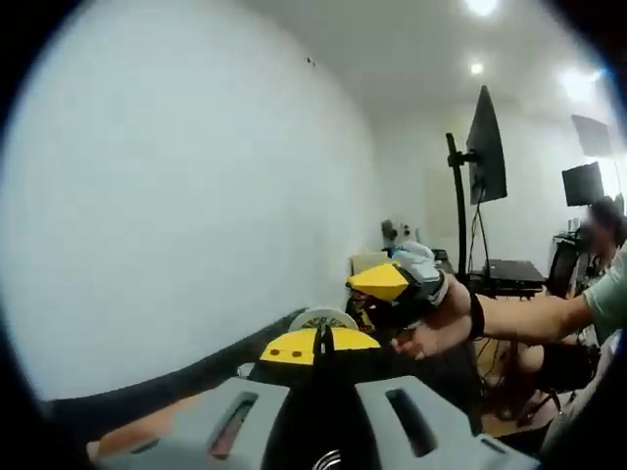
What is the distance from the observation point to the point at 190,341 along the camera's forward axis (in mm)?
448

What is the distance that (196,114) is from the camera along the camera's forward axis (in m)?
0.489

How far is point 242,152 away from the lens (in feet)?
2.200

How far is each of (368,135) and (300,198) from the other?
1576mm

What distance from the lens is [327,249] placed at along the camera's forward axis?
3.759ft

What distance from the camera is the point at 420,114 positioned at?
1.927 metres

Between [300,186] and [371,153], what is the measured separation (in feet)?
4.730

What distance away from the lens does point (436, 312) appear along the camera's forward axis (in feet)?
0.640

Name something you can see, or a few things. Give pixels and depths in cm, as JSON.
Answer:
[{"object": "stand", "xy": [460, 206], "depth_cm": 71.2}]

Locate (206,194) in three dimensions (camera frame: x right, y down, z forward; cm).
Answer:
(-33.3, -12.3, 54.7)

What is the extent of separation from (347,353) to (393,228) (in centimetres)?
240.5

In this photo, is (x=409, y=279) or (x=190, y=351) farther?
(x=190, y=351)

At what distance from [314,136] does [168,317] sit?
1119mm

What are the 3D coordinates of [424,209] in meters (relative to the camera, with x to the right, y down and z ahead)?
(1.223, -0.300, 2.125)

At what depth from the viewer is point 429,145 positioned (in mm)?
1965

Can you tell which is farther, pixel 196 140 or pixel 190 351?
pixel 196 140

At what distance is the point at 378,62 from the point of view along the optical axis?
4.098 feet

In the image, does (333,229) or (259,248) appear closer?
(259,248)
